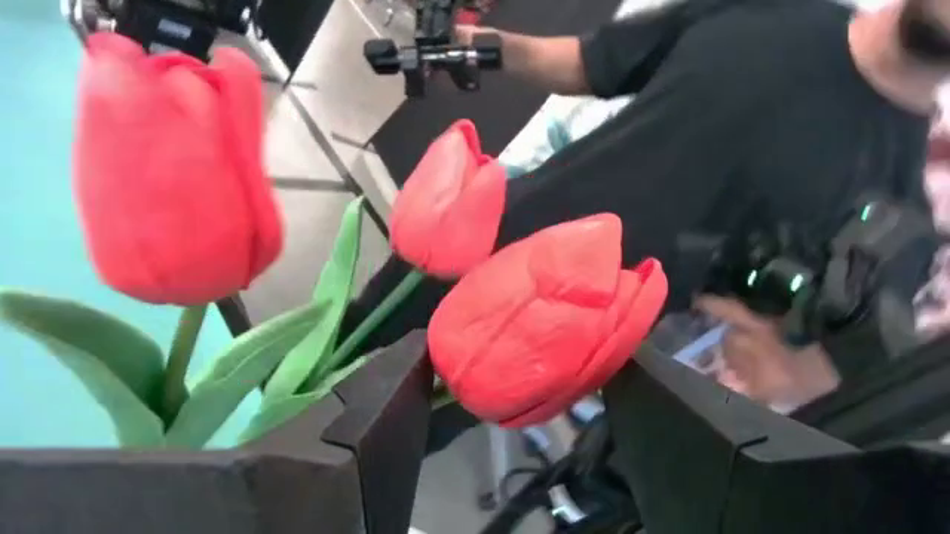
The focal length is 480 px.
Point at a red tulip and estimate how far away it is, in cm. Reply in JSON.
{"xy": [542, 321], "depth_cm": 8.4}
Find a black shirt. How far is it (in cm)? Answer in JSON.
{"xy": [806, 155], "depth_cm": 53.6}
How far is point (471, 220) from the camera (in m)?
0.113
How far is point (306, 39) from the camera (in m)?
2.555
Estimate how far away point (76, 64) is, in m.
0.517
